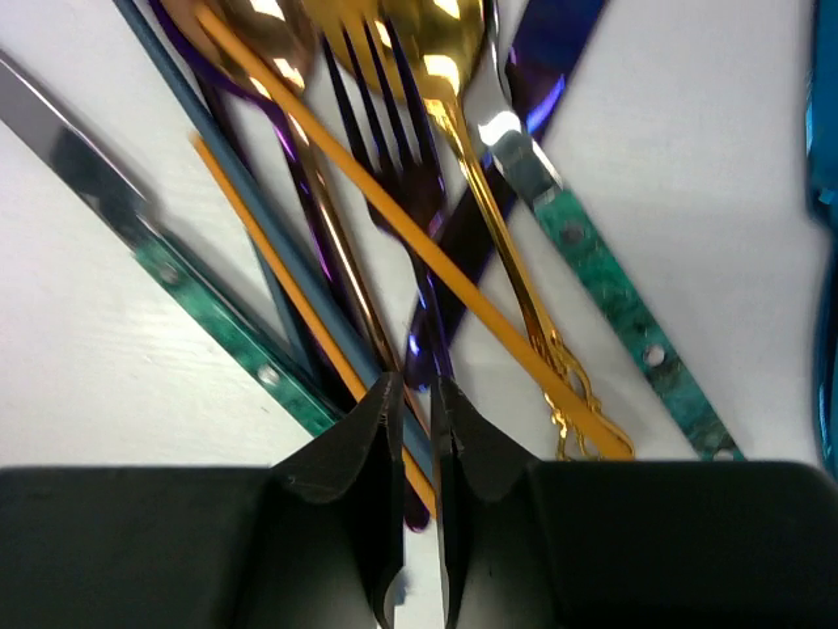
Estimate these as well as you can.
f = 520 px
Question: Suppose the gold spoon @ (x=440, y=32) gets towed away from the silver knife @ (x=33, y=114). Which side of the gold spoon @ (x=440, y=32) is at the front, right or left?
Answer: right

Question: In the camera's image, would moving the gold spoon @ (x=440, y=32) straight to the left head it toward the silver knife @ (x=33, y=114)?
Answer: yes

